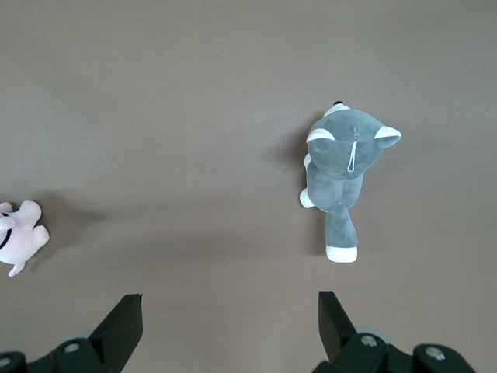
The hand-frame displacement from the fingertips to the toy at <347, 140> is 15.7 centimeters to the right, 9.7 centimeters up and 29.3 centimeters forward.
